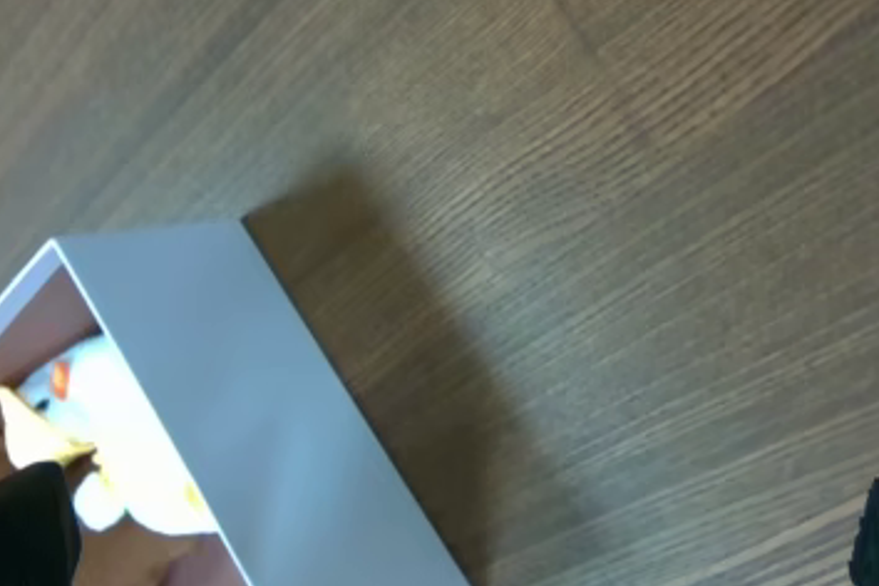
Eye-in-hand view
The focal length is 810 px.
Distance of the white toy from the lens in inches? -> 12.2 inches
Compute the lateral displacement of the white toy from the center of the fingertips. I need it in inches. -> 6.2 inches left
